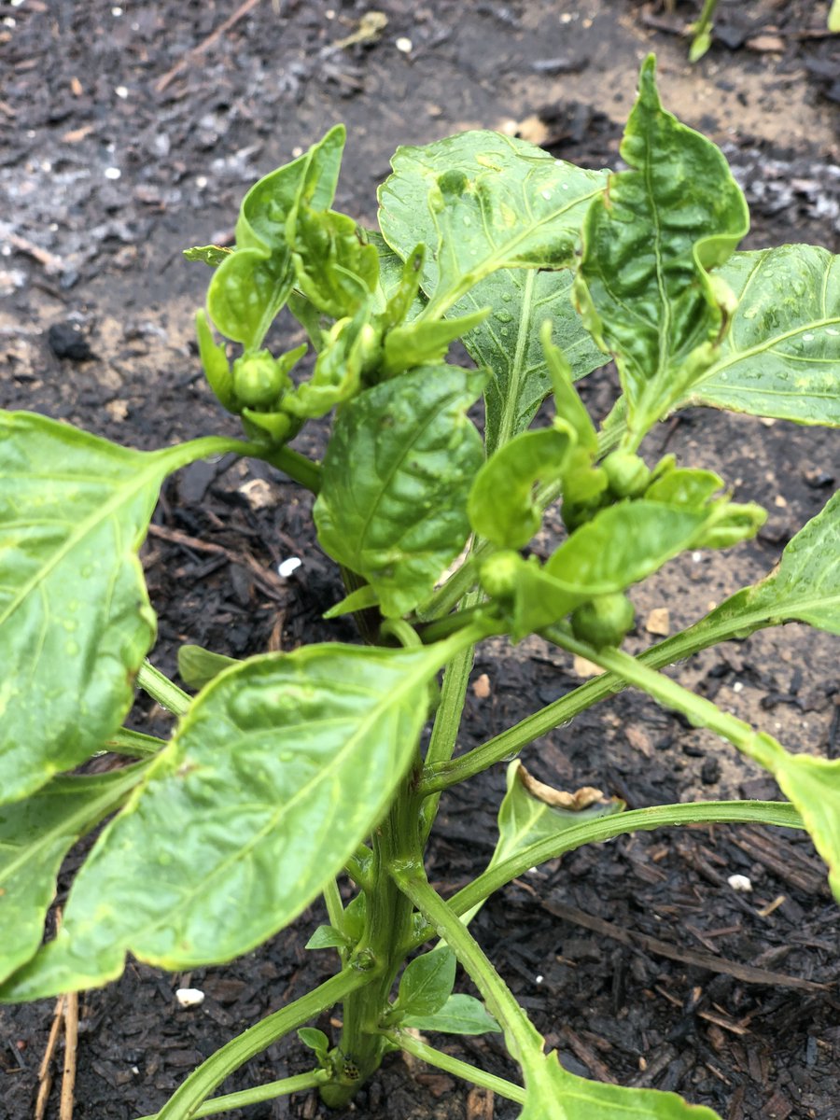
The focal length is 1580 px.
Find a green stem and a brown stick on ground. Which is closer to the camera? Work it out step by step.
Green stem: pixel (620, 828), depth ~ 31.6 cm
Brown stick on ground: pixel (677, 952), depth ~ 41.9 cm
Comparison: 31.6 < 41.9
Closer to the camera: green stem
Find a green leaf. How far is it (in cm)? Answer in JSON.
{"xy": [659, 258], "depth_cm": 29.1}
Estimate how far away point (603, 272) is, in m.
0.292
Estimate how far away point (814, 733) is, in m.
0.477
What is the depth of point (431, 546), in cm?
26.6
